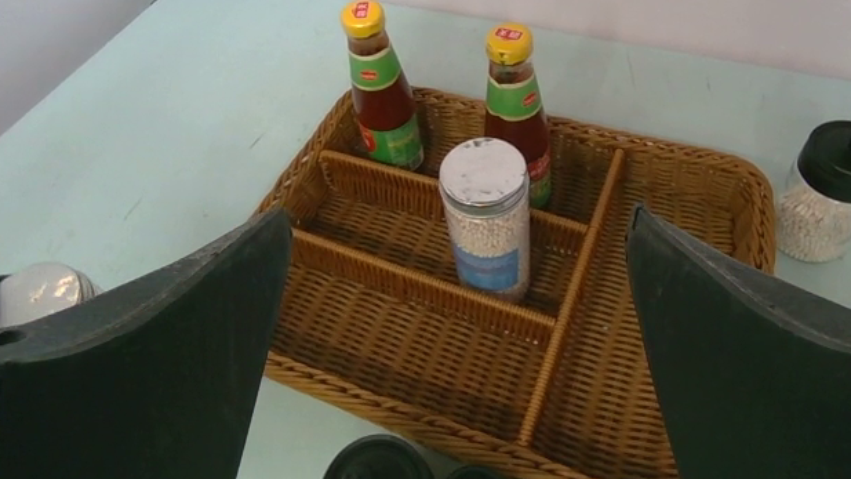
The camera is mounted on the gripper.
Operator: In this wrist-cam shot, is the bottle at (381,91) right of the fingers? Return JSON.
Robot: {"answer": false}
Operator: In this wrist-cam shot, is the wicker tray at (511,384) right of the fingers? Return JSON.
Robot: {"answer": true}
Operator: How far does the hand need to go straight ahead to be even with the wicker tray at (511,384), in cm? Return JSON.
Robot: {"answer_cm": 6.8}
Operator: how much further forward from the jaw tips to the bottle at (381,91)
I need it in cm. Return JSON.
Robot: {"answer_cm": 26.6}
